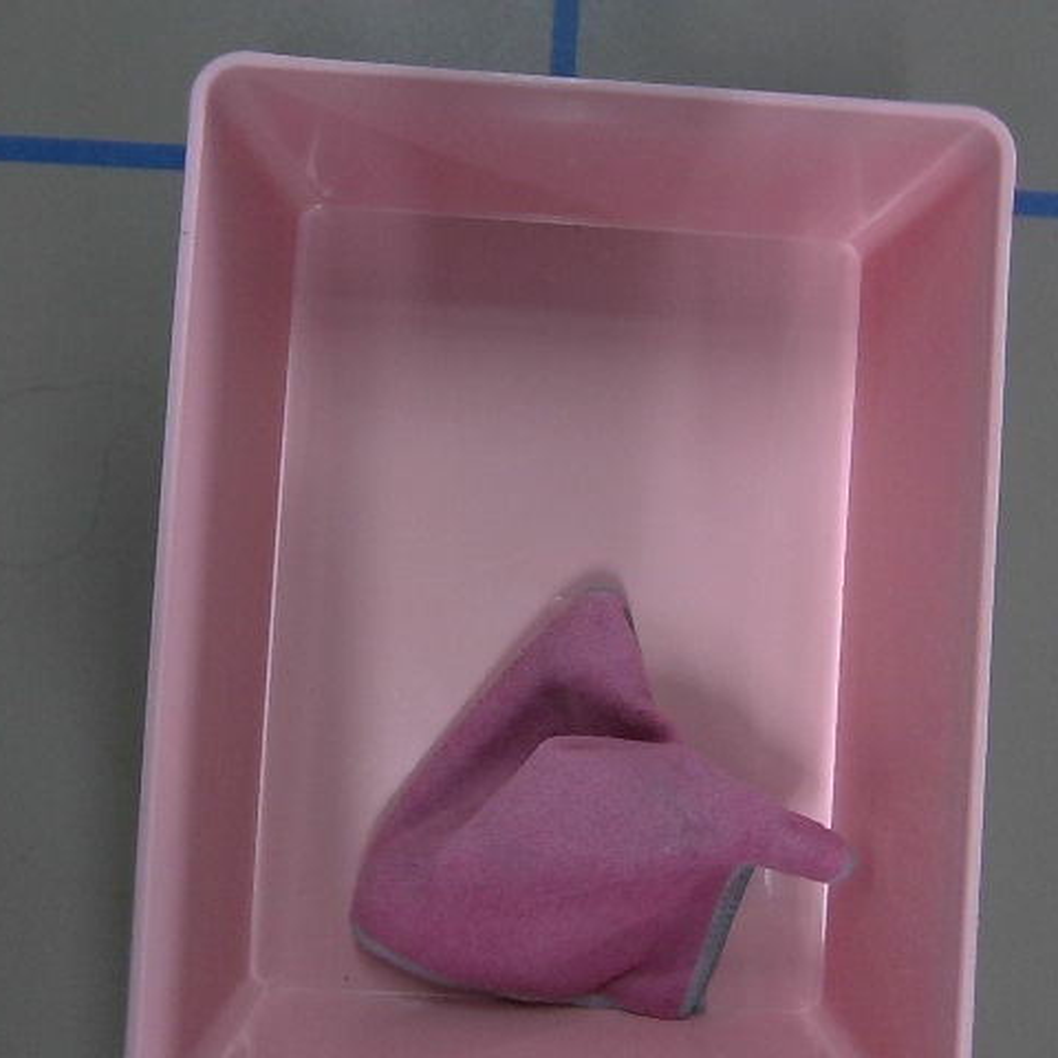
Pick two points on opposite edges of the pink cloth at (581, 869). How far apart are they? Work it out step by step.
Physical size ≈ 14.0 cm
Edges: (452, 729), (702, 999)
Size in pixels = √((702 − 452)² + (999 − 729)²) = 368 px
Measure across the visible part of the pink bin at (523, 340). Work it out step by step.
Physical size ≈ 24.5 cm
Edges: (159, 554), (989, 595)
Size in pixels = √((989 − 159)² + (595 − 554)²) = 831 px
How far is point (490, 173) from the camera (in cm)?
36.4
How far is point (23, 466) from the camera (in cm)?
39.7
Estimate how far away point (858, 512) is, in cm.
39.4
